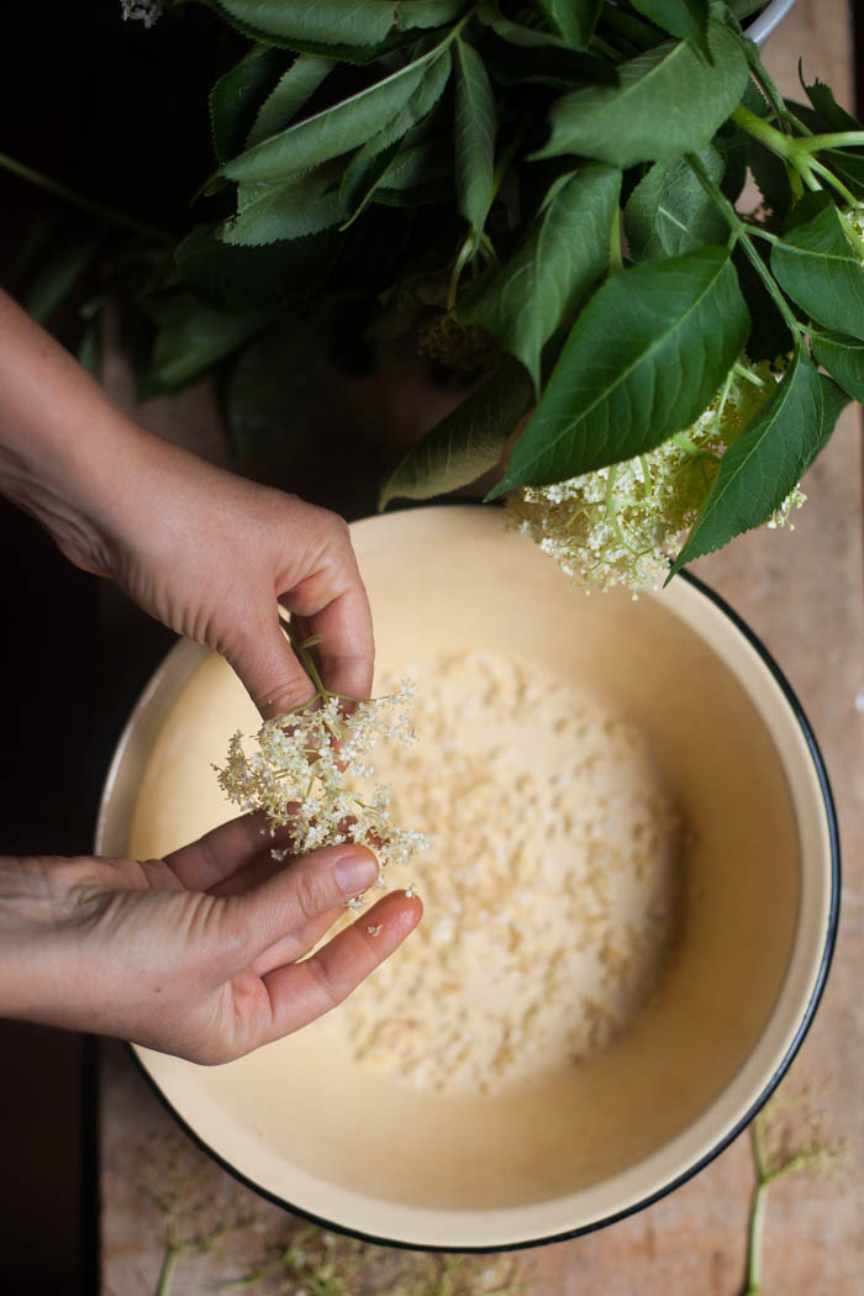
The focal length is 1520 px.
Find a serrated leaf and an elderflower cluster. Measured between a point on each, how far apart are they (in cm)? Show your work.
Serrated leaf: at (635, 367), depth ≈ 51.8 cm
Elderflower cluster: at (646, 495), depth ≈ 58.8 cm
Gap in the image plane ≈ 3.9 cm
Depth gap = 58.8 - 51.8 = 7.0 cm
Distance = sqrt(gap in the image plane^2 + depth gap^2) = sqrt(3.9^2 + 7.0^2) = 8.0 cm
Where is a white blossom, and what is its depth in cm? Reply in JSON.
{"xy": [324, 778], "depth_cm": 59.2}
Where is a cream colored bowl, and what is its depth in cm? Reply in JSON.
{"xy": [678, 1031], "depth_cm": 74.9}
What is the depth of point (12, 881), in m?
0.626
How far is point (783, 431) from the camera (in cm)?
55.7
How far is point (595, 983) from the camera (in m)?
0.768
